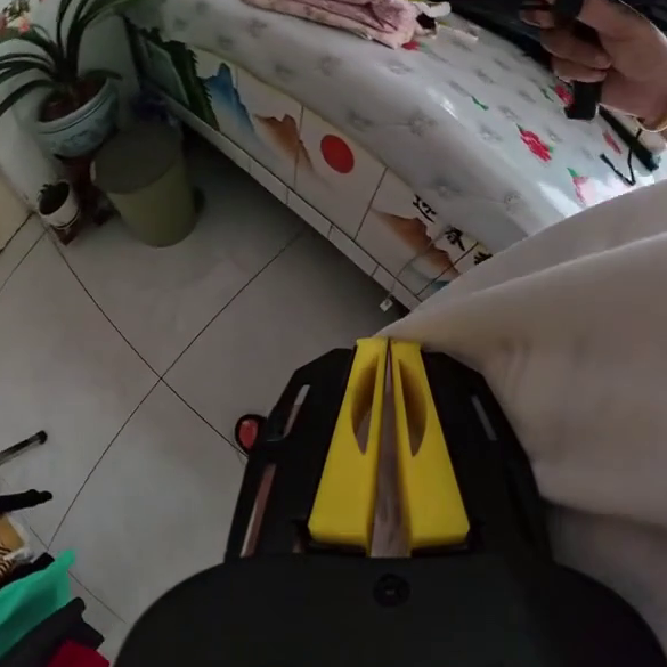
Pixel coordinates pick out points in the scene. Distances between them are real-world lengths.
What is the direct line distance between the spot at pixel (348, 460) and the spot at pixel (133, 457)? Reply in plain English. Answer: Best guess: 982 mm.
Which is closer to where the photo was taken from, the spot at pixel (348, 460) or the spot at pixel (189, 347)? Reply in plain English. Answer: The spot at pixel (348, 460) is the nearer one.
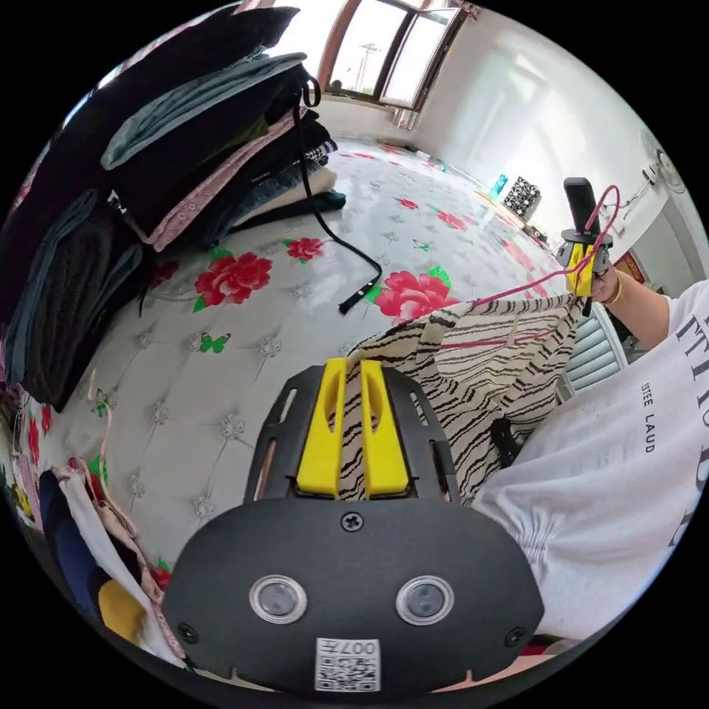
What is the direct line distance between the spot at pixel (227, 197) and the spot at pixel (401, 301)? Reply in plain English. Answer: Best guess: 404 mm.
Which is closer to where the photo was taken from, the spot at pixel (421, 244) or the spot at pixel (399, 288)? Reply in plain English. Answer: The spot at pixel (399, 288) is the nearer one.
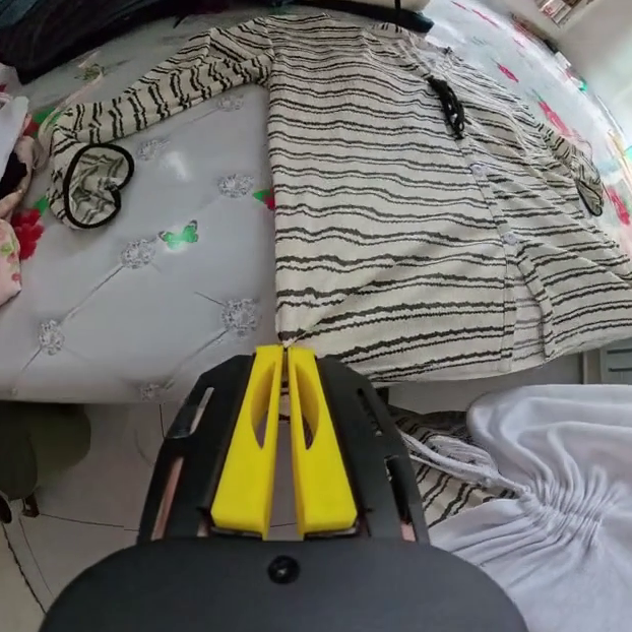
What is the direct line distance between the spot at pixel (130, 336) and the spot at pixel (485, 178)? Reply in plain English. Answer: Best guess: 502 mm.
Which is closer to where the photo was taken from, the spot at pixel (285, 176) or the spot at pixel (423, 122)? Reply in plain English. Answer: The spot at pixel (285, 176) is the nearer one.
